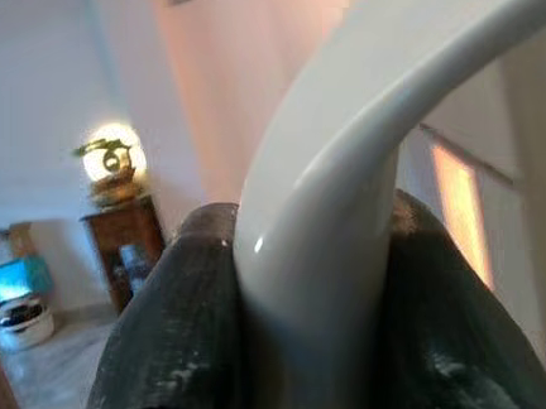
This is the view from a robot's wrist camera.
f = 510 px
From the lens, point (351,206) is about 0.057 m away.
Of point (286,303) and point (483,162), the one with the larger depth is point (483,162).
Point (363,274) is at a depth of 0.062 m.
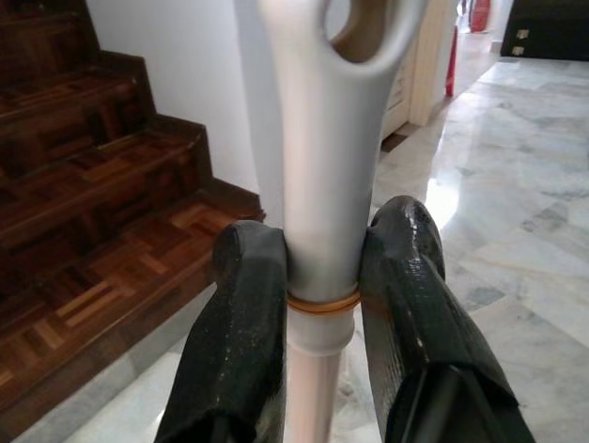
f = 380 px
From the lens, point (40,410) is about 0.762 m away.
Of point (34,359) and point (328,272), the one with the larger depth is point (34,359).
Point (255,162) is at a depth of 1.024 m.
